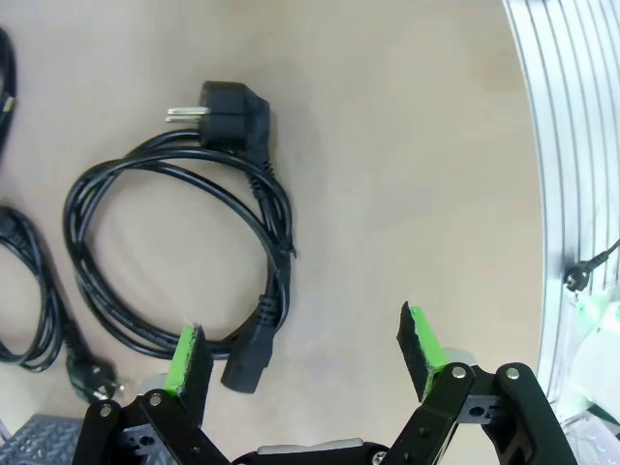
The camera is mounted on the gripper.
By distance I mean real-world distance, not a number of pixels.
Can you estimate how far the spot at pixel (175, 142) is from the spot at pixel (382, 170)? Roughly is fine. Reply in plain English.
About 13cm, straight-line.
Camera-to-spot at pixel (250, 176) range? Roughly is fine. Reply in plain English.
19cm from the camera.
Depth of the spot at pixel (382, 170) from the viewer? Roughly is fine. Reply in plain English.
Roughly 20cm from the viewpoint.
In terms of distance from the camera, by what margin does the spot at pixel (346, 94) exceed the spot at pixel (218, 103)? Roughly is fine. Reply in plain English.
Approximately 3cm.
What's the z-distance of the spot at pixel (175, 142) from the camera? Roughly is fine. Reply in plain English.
Approximately 20cm.
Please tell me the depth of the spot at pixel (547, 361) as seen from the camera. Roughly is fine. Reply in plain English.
The camera is 40cm from the spot at pixel (547, 361).
